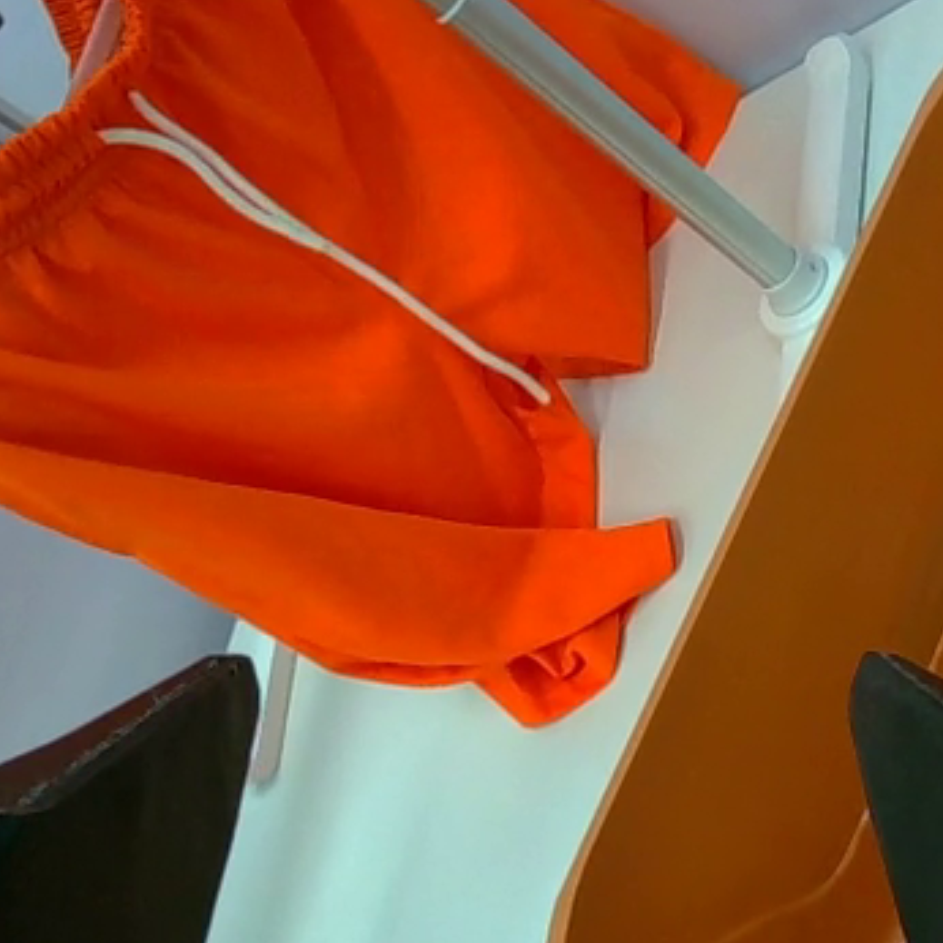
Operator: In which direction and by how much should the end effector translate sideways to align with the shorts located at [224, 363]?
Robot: Left: 0.16m.
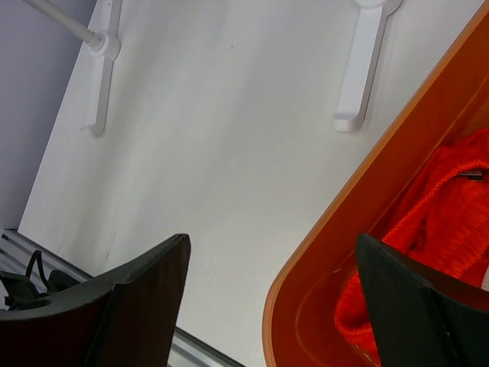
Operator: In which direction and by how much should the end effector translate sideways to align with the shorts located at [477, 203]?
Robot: Right: 0.15m.
